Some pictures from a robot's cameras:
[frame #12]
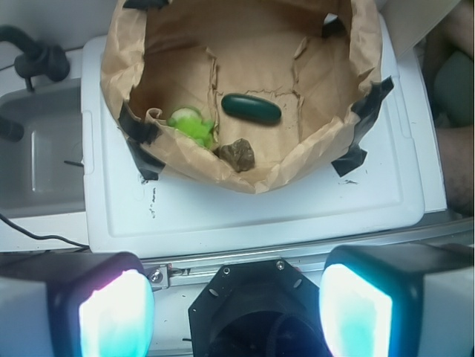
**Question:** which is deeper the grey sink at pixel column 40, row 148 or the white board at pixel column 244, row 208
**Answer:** grey sink

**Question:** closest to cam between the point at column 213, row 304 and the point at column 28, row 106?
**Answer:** point at column 213, row 304

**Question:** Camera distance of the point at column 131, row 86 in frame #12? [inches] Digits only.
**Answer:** 7.0

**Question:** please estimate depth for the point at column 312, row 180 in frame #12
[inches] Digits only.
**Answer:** 11.4

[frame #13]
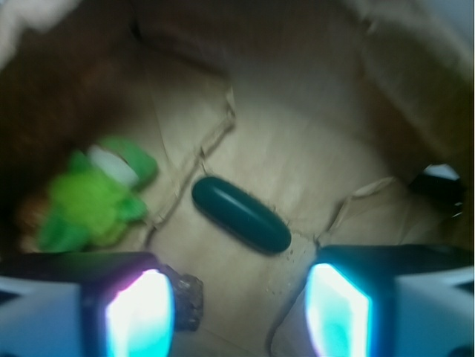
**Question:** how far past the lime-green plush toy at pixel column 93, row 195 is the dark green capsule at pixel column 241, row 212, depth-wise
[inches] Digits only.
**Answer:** 0.9

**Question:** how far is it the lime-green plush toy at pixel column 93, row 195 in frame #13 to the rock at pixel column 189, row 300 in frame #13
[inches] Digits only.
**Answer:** 3.2

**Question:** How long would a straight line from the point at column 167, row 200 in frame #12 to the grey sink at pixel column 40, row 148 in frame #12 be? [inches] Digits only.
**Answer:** 10.4

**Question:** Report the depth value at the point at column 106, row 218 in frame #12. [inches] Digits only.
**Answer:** 11.6

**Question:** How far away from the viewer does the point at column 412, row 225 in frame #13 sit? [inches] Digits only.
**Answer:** 6.5

